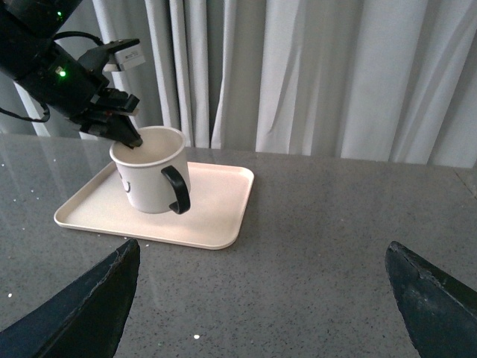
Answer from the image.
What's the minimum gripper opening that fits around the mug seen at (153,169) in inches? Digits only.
3.5
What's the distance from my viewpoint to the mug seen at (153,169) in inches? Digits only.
14.5
